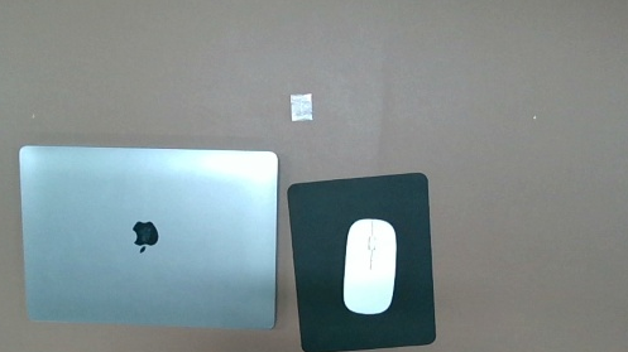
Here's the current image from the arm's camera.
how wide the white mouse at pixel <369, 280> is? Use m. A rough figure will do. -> 0.06 m
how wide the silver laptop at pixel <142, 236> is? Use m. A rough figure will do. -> 0.21 m
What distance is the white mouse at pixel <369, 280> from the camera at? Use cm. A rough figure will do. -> 58 cm
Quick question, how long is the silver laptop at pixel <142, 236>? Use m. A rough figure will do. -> 0.30 m
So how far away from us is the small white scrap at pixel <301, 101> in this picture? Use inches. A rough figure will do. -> 22 in
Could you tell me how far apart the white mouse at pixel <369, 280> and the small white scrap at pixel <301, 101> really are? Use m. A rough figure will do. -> 0.22 m
